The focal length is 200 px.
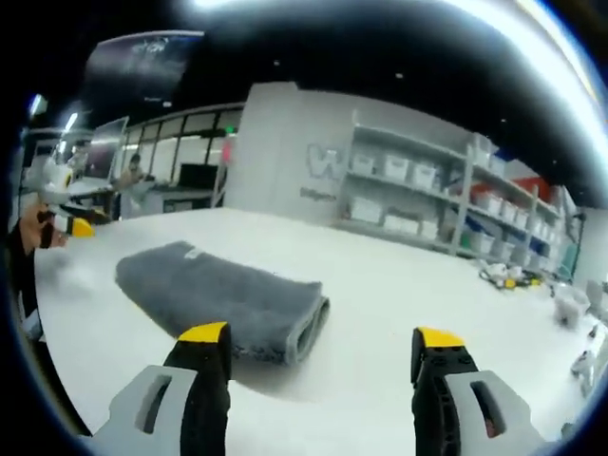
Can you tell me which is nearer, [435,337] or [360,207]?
[435,337]

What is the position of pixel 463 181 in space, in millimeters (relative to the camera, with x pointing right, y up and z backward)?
(2170, 809, -2360)

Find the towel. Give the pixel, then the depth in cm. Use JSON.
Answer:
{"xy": [223, 299], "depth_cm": 23.4}

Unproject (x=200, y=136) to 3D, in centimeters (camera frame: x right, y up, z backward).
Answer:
(-237.7, 203.7, -324.3)

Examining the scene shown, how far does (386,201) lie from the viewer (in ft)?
8.654

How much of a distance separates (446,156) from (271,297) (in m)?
2.603

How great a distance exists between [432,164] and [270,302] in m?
2.962

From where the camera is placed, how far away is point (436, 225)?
226.2cm

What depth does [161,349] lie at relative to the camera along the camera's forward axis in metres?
0.140

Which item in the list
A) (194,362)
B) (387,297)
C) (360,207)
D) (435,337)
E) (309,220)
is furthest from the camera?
(309,220)

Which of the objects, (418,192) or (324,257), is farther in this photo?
(418,192)

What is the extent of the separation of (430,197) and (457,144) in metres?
1.027

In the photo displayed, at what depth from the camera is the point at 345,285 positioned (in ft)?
1.376

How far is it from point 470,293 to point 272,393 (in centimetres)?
60.2

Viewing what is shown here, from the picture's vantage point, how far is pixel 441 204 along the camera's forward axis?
250.7 centimetres

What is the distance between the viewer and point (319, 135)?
257.7cm

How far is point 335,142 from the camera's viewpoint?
101.63 inches

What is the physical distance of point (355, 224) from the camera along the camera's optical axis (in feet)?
7.352
